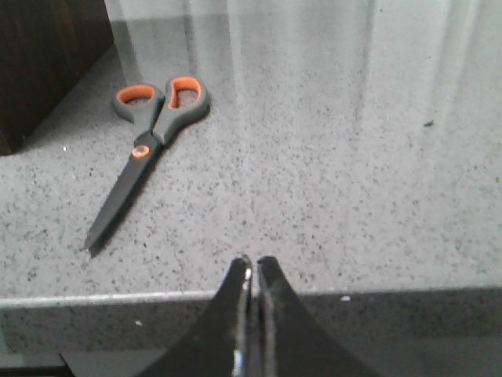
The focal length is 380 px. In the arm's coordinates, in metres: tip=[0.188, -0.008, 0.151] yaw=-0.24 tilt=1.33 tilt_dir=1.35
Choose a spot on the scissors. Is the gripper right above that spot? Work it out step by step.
Scissors: pixel (158, 119)
Going straight down, the gripper lands at: (266, 363)
Gap right in the image ≈ -0.070 m
Gap up in the image ≈ 0.178 m
Image right, in the arm's axes = (cos(yaw), sin(yaw)) = (cos(-0.24), sin(-0.24)) = (0.971, -0.238)
Image up, in the arm's axes = (-sin(yaw), cos(yaw)) = (0.238, 0.971)
Move = gap right × image right + gap up × image up = -0.070 × (0.971, -0.238) + 0.178 × (0.238, 0.971) = (-0.026, 0.189) m
Goal = tip + move = (0.188, -0.008) + (-0.026, 0.189) = (0.162, 0.181) m
Length of the move = √((-0.026)² + 0.189²) = 0.191 m
Lined up (within 0.02 m)? 0.191 ≥ 0.02, so no
